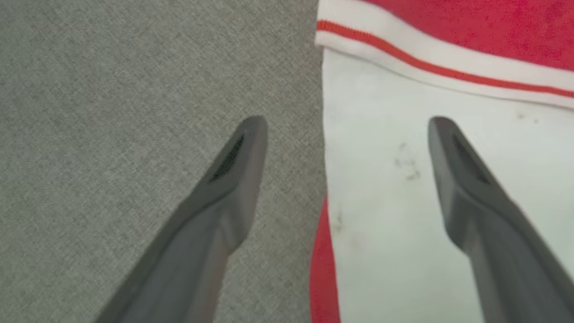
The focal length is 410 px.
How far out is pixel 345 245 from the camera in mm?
134

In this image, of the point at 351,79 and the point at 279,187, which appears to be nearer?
the point at 351,79

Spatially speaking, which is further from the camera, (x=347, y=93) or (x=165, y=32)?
(x=165, y=32)

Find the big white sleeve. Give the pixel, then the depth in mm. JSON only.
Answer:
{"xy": [548, 192], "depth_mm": 130}

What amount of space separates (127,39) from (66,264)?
0.309ft

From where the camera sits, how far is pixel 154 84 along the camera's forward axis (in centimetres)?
17.5

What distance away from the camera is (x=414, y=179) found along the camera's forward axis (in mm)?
136

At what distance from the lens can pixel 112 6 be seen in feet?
0.594

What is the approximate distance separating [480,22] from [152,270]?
13.4 centimetres

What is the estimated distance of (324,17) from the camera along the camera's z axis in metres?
0.120

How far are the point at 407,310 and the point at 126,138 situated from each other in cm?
12.6

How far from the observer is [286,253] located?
16.2 cm

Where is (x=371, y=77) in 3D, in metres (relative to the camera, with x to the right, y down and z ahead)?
(0.029, -0.029, 0.134)

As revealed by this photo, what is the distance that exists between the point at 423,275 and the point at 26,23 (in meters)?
0.196

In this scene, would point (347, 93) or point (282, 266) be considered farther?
point (282, 266)

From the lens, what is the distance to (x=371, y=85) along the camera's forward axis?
134mm

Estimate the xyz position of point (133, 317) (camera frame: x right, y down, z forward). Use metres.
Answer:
(-0.023, 0.023, 0.066)

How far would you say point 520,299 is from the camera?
0.207 ft
